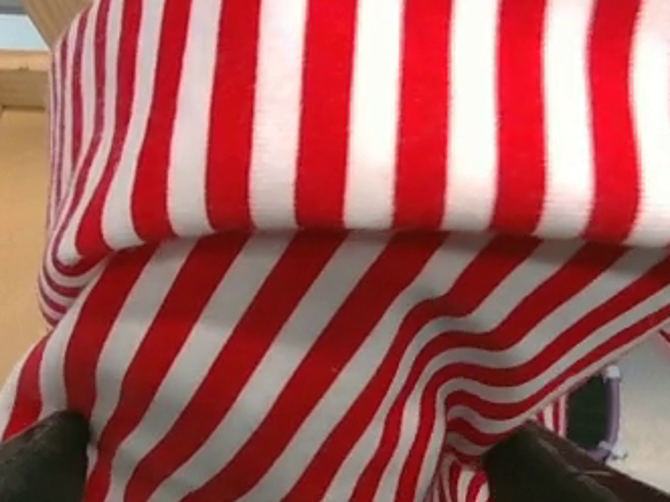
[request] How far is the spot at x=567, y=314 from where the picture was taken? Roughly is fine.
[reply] 12 cm
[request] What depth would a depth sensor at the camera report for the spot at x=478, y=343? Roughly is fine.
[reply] 12 cm
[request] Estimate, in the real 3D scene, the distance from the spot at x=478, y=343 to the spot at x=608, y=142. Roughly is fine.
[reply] 4 cm
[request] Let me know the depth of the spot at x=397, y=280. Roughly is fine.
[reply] 11 cm
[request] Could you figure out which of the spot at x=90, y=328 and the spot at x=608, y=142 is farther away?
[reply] the spot at x=90, y=328
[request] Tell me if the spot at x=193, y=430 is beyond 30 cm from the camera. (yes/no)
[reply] no
